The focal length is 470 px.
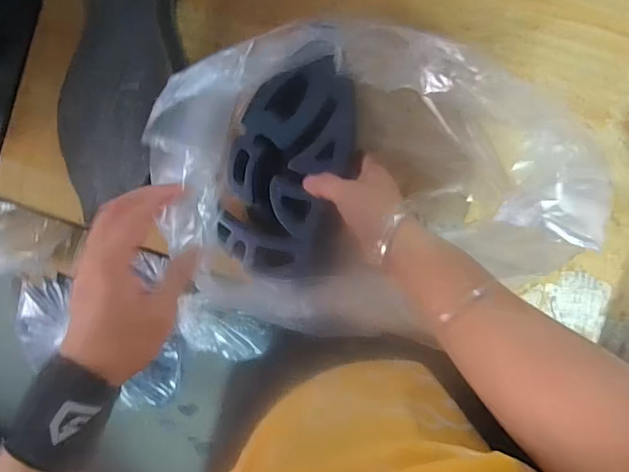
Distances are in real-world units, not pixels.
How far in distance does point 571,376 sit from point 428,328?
80mm

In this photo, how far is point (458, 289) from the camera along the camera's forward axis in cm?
32.0

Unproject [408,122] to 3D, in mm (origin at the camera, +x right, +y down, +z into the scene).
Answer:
(88, -111, 469)

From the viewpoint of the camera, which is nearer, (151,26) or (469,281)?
(469,281)

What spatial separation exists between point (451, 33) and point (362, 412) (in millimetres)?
367

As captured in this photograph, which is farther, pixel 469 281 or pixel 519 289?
pixel 519 289

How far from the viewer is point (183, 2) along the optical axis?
460 millimetres

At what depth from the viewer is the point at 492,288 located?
0.32 metres

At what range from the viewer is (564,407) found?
0.29 m

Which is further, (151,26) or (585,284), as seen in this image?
(585,284)

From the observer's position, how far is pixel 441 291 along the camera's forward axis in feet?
1.06

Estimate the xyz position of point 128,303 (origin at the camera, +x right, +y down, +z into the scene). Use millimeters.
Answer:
(-107, 39, 261)

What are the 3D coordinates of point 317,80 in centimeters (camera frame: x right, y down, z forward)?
(0.1, -14.0, 42.2)

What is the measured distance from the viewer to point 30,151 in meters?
0.49

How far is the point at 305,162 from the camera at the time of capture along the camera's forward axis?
43.1 centimetres

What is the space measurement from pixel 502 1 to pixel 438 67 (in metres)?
0.17

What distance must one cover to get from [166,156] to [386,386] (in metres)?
0.24

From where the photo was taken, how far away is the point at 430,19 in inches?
18.89

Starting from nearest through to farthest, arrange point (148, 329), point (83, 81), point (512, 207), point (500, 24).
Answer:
point (148, 329), point (512, 207), point (83, 81), point (500, 24)

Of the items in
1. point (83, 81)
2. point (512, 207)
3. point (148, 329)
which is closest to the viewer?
point (148, 329)

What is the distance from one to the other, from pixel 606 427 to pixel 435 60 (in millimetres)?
259

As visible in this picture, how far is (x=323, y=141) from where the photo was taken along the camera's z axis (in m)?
0.43

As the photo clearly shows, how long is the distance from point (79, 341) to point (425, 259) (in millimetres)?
224
